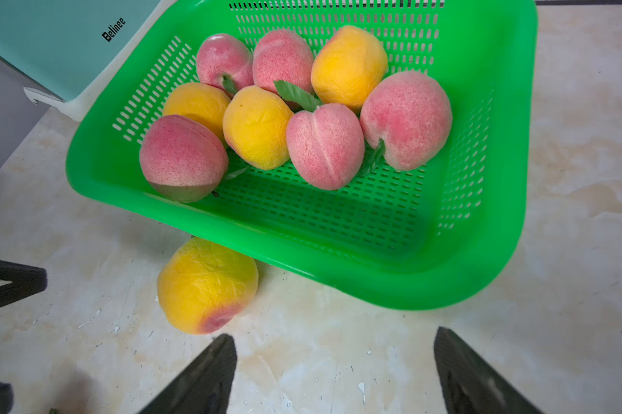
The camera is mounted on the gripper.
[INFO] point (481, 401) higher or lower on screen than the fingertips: lower
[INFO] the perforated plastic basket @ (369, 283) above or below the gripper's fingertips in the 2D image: above
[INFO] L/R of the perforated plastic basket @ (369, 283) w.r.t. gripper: right
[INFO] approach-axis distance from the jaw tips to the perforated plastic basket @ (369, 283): 43mm
